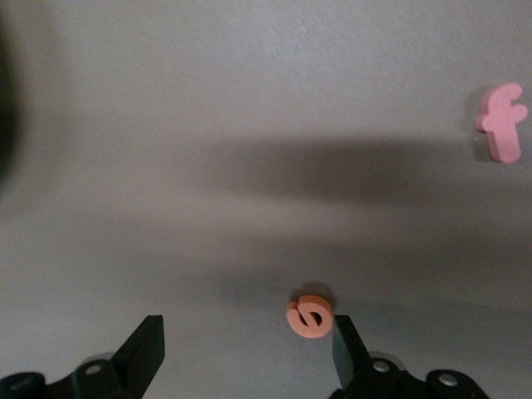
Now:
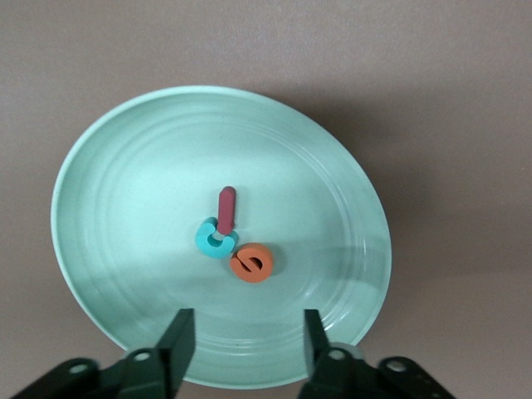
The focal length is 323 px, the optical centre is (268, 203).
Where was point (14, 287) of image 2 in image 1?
out of view
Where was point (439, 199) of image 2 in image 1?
[62, 43]
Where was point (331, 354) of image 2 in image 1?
on the gripper
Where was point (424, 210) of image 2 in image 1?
[50, 55]
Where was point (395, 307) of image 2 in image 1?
[41, 175]
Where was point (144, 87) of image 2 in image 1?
out of view
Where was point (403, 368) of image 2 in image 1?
on the gripper
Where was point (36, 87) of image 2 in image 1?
out of view
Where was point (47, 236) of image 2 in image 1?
out of view
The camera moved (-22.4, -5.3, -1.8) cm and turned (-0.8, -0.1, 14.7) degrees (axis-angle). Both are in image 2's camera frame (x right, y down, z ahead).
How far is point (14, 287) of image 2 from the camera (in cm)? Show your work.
Match in image 1: out of view, so can't triangulate
Depth ≈ 23.9 cm
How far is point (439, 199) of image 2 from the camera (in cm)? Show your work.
Match in image 1: (62, 43)
Lens distortion: small
With the camera's turn undone = (62, 43) rotated by (0.8, 0.1, -14.7) degrees = (27, 95)
Disparity in x = 27 − 439 = -412 px
Pixels from centre = 27 − 268 = -241 px
Depth = (focal length × move right − pixels from centre × move ahead) / disparity = (323 × (-22.4) − (-241) × (-1.8)) / (-412) = (-7235.2 − 433.8) / (-412) = -7669 / (-412) = 18.6 cm
